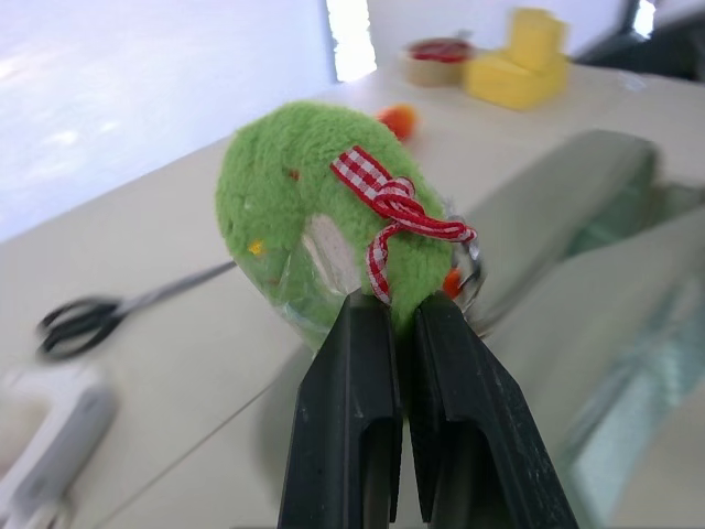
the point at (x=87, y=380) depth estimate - 30cm.
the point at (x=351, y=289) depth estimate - 9cm.
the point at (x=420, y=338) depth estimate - 7cm.
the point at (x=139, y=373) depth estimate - 33cm.
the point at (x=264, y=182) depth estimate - 9cm.
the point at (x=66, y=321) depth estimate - 36cm.
